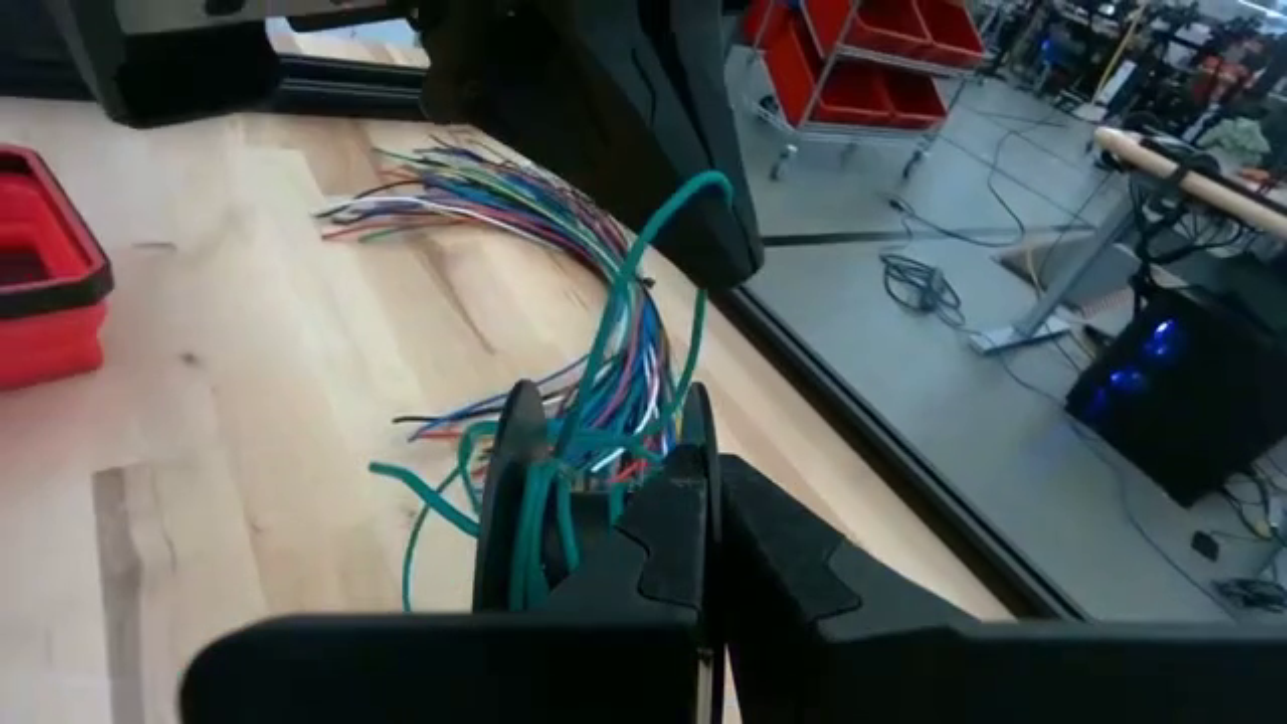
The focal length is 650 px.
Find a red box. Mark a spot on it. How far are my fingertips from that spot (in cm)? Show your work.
Where the fingertips would meet: pixel (709, 476), depth: about 10.9 cm
Red box: pixel (37, 244), depth: about 30.7 cm
Forward = object depth - fingertip depth = 30.7 - 10.9 = 19.8 cm
Right of the fingertips: about -30.0 cm
Down from the fingertips: about -7.6 cm
Total distance = sqrt(forward^2 + right^2 + down^2) = sqrt(19.8^2 + (-30.0)^2 + (-7.6)^2) = 36.7 cm
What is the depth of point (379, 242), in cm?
41.3
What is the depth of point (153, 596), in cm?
22.1
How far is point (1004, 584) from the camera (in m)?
0.340
